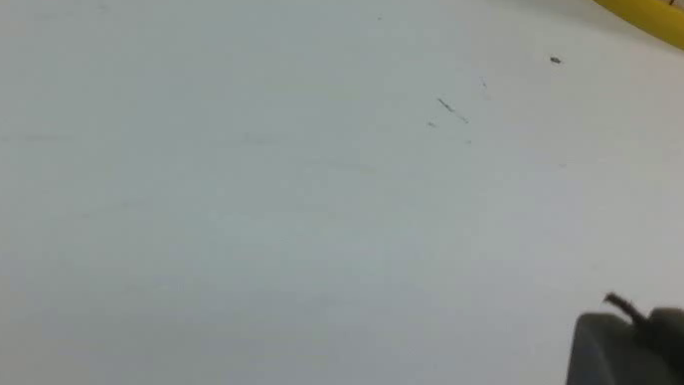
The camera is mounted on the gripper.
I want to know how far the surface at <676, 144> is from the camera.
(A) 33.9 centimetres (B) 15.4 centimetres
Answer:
(A)
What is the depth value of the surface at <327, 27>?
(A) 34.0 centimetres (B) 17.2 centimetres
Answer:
(A)
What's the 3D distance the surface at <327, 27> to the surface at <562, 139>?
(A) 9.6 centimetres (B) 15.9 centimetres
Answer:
(A)
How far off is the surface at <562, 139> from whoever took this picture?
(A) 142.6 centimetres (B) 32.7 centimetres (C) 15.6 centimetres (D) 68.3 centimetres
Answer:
(B)
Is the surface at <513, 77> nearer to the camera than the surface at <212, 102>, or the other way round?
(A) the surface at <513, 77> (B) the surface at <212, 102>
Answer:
(B)
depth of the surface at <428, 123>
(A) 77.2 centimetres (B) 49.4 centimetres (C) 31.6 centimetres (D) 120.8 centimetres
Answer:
(C)
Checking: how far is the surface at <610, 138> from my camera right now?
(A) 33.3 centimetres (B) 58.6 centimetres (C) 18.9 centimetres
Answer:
(A)
